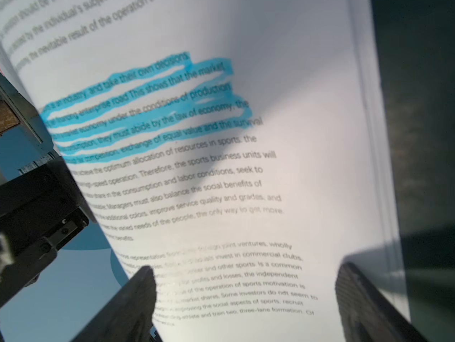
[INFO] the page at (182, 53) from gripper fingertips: 0.082 meters.
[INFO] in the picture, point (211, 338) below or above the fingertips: Below.
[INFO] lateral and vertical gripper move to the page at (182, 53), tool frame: Left 0.020 meters; up 0.077 meters.
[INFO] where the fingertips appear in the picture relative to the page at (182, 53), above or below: Below.
